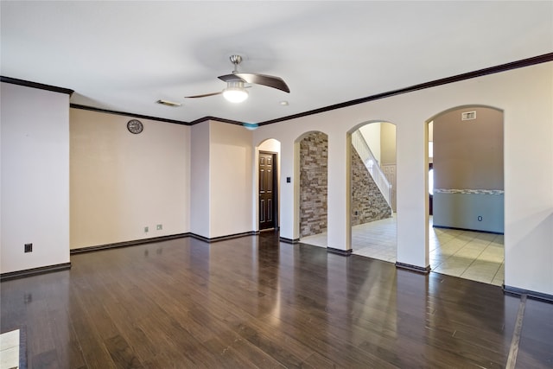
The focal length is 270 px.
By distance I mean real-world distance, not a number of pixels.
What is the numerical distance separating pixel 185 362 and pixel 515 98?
4.43 meters

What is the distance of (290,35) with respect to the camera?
8.41 feet

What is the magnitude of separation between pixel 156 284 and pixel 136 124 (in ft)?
12.1

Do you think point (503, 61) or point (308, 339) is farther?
point (503, 61)

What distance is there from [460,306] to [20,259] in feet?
18.9

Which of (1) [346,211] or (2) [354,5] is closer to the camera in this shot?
(2) [354,5]

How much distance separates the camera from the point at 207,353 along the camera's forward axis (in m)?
2.12

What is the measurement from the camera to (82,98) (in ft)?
14.8

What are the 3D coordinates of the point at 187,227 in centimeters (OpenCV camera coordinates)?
(-219, 106, 650)

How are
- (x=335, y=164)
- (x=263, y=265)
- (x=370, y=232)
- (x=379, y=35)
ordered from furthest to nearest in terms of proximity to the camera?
(x=370, y=232) → (x=335, y=164) → (x=263, y=265) → (x=379, y=35)

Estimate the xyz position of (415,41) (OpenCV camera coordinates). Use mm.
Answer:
(1388, -1435, 2664)

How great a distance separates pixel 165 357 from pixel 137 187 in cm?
443

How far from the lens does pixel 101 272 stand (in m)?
3.93

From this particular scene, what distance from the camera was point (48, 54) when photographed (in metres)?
2.95

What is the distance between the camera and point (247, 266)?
4207mm

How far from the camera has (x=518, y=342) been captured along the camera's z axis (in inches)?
88.0

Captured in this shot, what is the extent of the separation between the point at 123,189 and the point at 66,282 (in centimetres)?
232

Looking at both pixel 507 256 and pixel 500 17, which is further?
pixel 507 256

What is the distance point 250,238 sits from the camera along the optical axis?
20.3 feet

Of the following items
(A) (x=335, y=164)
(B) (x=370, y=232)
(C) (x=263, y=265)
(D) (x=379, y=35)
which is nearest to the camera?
(D) (x=379, y=35)

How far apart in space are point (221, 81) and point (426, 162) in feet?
10.4

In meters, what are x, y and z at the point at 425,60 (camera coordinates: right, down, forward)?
(1.73, -1.45, 3.10)

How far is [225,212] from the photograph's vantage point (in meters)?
6.20
